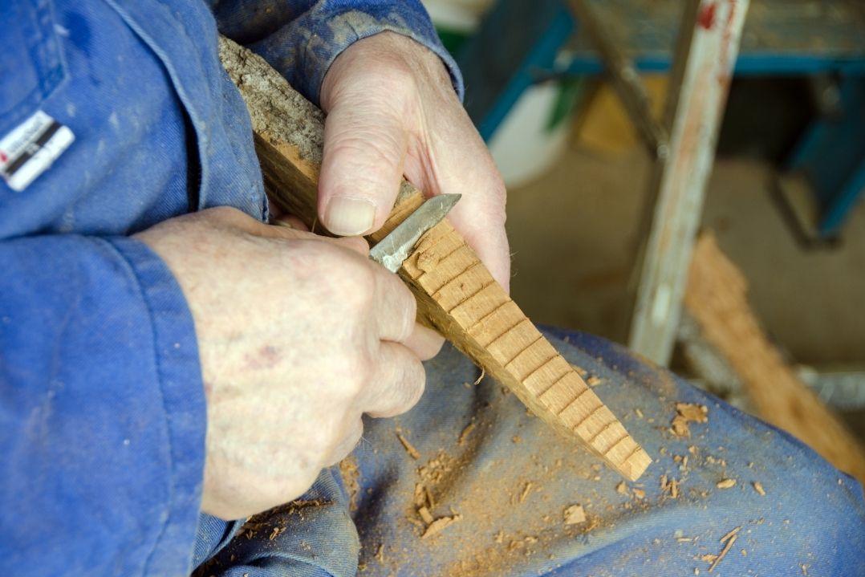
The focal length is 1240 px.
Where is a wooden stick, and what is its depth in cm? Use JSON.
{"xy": [434, 274], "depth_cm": 50.1}
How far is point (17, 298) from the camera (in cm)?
41.4
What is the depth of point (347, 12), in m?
0.563
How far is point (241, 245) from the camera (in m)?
0.454
